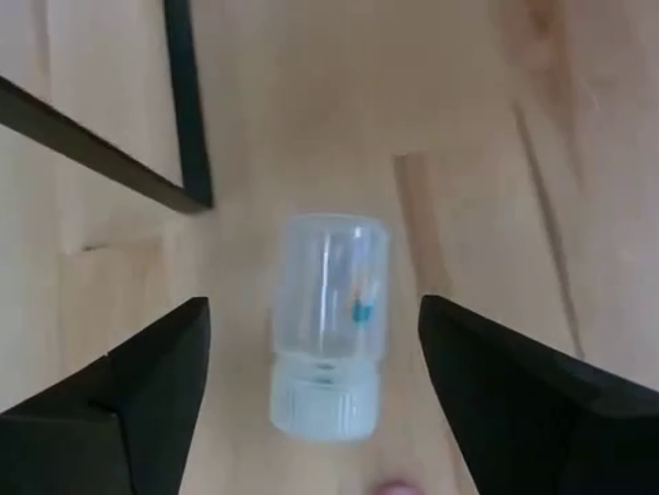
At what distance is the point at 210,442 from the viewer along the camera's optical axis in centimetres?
14.7

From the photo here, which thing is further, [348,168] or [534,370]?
[348,168]

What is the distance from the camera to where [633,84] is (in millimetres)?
154

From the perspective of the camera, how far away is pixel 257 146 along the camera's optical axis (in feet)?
0.525

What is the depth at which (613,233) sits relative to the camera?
14.8cm

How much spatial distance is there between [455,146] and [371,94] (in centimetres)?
3.4

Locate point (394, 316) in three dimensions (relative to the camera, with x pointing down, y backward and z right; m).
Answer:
(0.023, -0.148, 0.021)

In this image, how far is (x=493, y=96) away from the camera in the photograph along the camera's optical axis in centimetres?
15.7

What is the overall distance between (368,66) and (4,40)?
0.512 ft

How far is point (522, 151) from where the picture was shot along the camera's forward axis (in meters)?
0.153

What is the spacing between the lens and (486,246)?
15.0cm

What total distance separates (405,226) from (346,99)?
5.0 centimetres

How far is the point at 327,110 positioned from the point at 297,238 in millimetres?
48

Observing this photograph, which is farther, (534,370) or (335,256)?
(335,256)

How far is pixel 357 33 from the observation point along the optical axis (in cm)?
16.4

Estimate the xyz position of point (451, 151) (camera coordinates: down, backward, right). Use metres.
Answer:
(-0.032, -0.155, 0.040)

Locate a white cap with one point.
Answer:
(323, 402)
